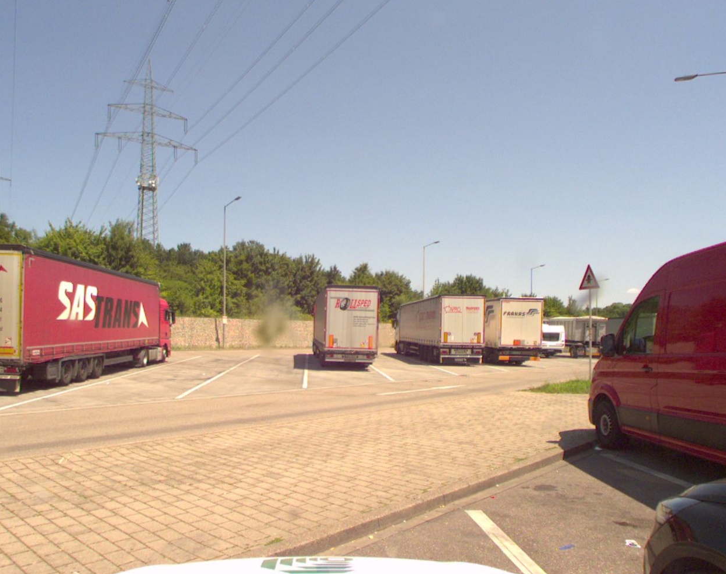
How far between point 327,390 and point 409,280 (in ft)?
189

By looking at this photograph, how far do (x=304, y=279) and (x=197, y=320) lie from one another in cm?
1847

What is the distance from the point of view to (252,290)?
54754mm

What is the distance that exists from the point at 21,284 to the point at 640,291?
14.0 metres

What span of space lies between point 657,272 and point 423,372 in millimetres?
20370

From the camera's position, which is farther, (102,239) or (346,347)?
(102,239)

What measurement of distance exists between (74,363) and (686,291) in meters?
17.1

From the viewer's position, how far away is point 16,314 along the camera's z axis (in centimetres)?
1379

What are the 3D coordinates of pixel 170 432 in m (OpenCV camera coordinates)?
(-3.16, 2.34, 8.78)

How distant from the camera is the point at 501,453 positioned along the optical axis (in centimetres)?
733

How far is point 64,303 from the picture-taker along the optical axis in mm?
16648

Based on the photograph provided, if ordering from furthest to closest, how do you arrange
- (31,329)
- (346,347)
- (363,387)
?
(346,347), (363,387), (31,329)

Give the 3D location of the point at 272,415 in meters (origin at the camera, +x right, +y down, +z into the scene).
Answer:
(-1.86, 2.56, 11.06)

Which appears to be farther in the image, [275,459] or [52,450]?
[52,450]

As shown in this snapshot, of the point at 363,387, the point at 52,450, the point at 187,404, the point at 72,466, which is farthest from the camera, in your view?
the point at 363,387

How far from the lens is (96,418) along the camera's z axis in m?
10.6

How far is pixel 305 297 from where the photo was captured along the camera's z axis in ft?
194

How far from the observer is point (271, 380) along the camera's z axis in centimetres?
2113

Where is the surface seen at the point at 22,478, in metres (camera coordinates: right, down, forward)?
(-3.52, 1.93, 5.32)

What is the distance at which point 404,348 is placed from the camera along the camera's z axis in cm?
4390

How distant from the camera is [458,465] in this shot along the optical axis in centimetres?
653

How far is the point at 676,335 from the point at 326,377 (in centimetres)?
1707

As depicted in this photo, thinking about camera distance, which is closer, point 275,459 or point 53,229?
point 275,459
